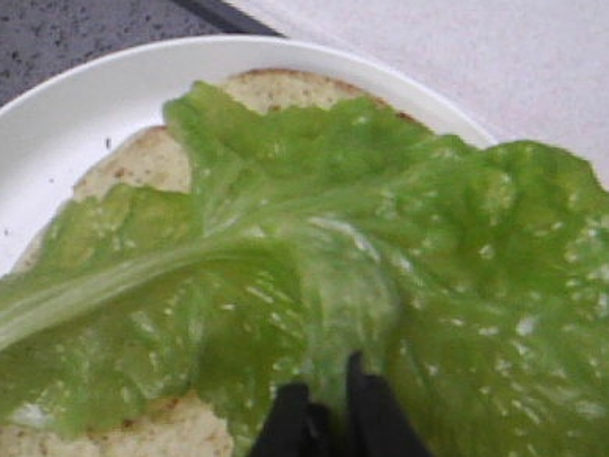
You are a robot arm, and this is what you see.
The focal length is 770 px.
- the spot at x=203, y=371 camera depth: 0.160 metres
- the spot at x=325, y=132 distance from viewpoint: 0.180 metres
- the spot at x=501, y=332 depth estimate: 0.146 metres
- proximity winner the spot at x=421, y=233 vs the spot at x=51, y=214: the spot at x=421, y=233
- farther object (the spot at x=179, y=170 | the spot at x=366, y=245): the spot at x=179, y=170
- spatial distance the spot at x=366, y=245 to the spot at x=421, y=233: 0.012 metres
